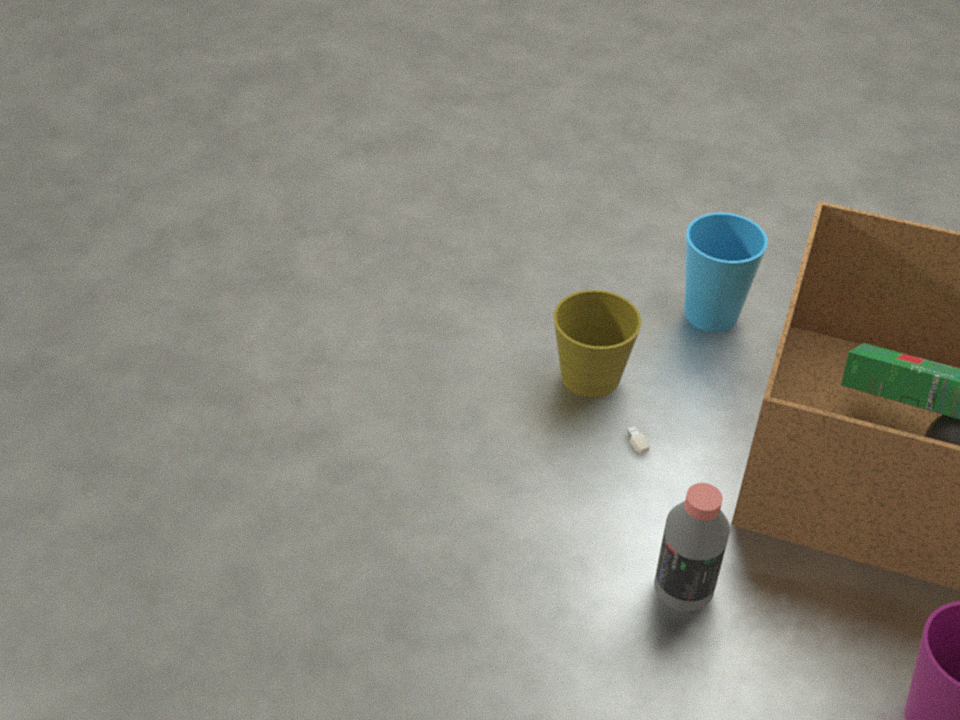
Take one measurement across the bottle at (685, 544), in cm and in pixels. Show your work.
True size ~ 5.2 cm
Edges: (662, 539), (723, 554)
Size in pixels = sqrt((723 - 662)**2 + (554 - 539)**2) = 63 px
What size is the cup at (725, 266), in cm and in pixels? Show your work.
True size ~ 12.7 cm
Edges: (724, 330), (727, 213)
Size in pixels = sqrt((727 - 724)**2 + (330 - 213)**2) = 117 px
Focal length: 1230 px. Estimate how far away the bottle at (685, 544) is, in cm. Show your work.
Distance from the camera = focal length * true size / size in pixels = 1230 * 5.2 / 63 = 101.5 cm
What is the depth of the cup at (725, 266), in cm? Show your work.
Distance from the camera = focal length * true size / size in pixels = 1230 * 12.7 / 117 = 133.5 cm
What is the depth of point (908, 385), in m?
1.183
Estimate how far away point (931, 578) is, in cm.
111.3
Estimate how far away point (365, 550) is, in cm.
112.9
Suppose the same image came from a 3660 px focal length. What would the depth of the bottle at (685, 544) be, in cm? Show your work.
Distance from the camera = focal length * true size / size in pixels = 3660 * 5.2 / 63 = 302.1 cm
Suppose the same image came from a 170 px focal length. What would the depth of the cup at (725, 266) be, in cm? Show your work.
Distance from the camera = focal length * true size / size in pixels = 170 * 12.7 / 117 = 18.5 cm
